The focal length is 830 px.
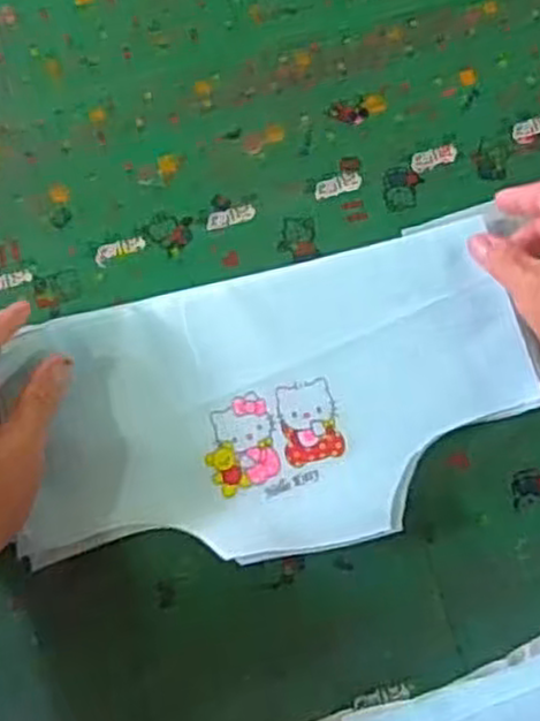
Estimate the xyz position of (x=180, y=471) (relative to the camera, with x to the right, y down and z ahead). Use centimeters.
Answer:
(-5.4, 6.4, 52.1)

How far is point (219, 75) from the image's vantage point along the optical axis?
0.58m

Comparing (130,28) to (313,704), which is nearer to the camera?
(313,704)

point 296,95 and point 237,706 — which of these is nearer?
point 237,706

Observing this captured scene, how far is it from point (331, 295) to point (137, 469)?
0.16 metres

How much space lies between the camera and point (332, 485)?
0.51 metres

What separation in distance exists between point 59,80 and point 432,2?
0.28 m

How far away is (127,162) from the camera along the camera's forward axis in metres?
0.57

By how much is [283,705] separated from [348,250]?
0.897 feet

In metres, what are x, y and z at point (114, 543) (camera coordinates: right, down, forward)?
(-0.092, 0.106, 0.525)

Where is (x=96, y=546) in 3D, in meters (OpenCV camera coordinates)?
(-0.102, 0.107, 0.522)

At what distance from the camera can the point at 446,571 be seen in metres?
0.52

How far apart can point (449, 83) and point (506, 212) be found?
11.1 centimetres

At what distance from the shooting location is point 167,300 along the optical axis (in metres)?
0.54

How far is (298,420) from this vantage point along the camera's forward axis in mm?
523

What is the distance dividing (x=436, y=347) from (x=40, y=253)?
26.8cm

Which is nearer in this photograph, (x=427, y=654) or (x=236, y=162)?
(x=427, y=654)

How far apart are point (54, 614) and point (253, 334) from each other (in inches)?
7.79

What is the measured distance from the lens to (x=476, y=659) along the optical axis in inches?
19.96

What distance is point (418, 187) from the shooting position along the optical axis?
0.56 metres

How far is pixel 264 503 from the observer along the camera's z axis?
20.02 inches
